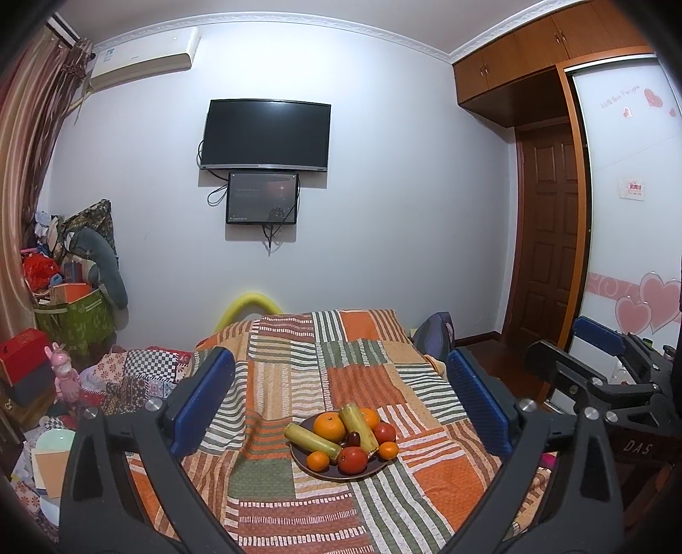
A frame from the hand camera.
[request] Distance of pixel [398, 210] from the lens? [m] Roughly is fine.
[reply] approximately 1.7 m
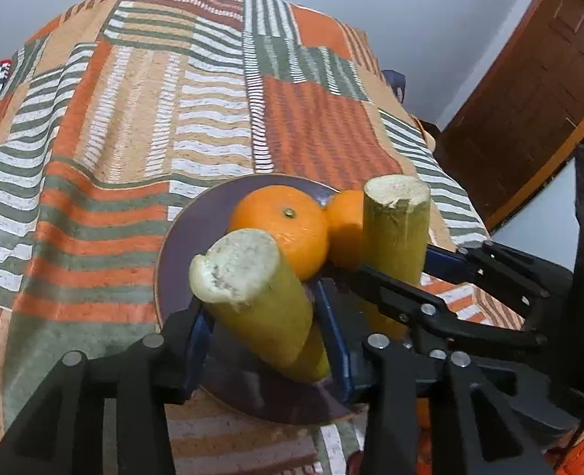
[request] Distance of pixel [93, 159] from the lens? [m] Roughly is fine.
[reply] approximately 0.2 m
